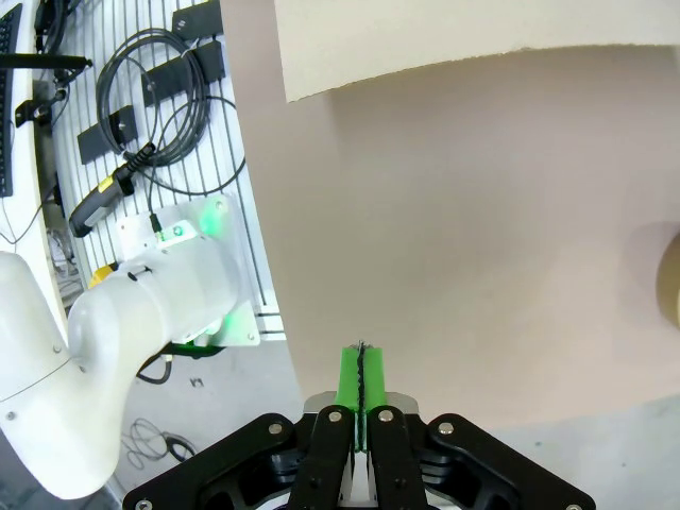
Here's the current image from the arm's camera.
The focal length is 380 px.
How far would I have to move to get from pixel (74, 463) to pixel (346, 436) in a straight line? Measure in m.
Roughly 0.347 metres
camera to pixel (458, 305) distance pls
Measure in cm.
Roughly 36.1 centimetres
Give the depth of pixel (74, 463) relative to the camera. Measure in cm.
Roughly 27.1 centimetres
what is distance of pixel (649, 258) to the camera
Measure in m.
Roughly 0.297 metres
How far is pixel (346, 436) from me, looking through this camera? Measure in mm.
Roughly 93 millimetres
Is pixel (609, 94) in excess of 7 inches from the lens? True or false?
True
